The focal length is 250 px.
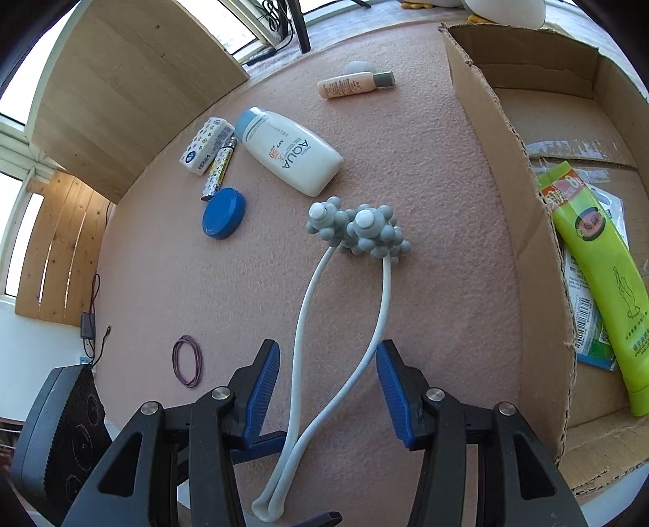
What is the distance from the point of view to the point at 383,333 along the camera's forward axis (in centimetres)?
12.5

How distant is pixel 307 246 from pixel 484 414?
0.146 m

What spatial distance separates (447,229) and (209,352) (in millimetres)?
209

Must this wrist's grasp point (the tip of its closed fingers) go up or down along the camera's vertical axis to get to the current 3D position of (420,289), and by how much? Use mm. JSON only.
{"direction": "up", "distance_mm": 32}

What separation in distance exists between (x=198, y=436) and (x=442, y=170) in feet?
0.597

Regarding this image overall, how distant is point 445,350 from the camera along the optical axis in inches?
4.72

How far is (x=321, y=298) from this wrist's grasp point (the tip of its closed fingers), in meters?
0.040

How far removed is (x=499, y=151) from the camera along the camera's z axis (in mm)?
89

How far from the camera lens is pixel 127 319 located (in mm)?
309

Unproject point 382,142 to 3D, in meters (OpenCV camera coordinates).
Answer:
(0.042, -0.103, 0.162)

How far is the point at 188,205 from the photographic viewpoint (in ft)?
0.885

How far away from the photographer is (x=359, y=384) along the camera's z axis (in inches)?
5.39

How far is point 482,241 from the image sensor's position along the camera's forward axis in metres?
0.121

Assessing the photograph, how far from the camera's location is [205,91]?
31.0 centimetres

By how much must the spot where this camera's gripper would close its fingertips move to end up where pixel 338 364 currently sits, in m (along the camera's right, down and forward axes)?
(0.006, 0.014, 0.016)

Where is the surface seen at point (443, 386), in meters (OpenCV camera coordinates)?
(0.063, 0.057, 0.116)

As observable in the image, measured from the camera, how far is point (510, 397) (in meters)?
0.096

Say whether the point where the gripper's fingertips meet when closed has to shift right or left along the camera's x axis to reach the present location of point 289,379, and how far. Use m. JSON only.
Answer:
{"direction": "left", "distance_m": 0.026}

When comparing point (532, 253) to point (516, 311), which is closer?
point (532, 253)

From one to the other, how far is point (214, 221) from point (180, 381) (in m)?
0.165

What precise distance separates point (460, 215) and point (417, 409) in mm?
112

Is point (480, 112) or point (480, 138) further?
point (480, 138)

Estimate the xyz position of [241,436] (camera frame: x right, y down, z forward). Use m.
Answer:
(-0.025, 0.046, 0.061)

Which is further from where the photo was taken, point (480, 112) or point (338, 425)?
point (338, 425)

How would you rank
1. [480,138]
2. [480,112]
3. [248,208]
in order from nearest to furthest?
[480,112] < [480,138] < [248,208]

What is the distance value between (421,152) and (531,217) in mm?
102

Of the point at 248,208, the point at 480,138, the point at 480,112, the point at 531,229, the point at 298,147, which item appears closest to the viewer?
the point at 531,229
